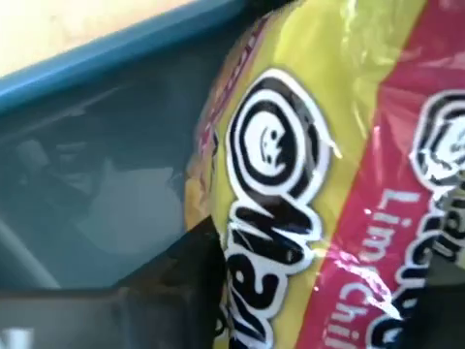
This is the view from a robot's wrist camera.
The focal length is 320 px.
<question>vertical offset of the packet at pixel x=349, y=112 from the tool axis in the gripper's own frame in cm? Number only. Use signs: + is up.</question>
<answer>4.7</answer>
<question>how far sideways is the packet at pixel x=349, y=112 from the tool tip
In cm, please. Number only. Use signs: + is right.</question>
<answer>0.8</answer>
